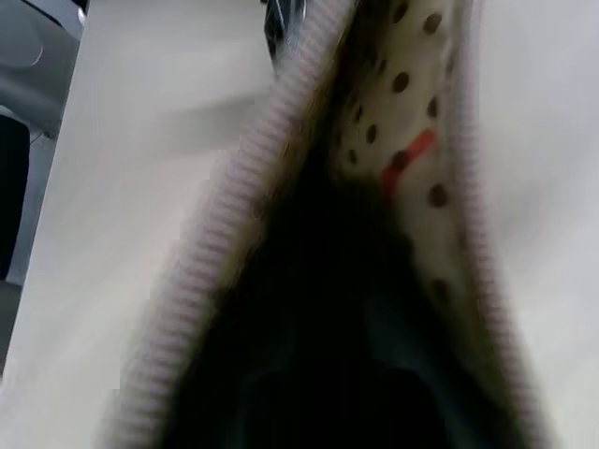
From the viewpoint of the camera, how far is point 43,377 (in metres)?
0.145

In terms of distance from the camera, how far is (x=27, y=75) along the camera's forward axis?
329 millimetres

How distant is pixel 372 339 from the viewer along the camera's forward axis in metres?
0.059

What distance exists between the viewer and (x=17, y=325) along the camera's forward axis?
5.75 inches
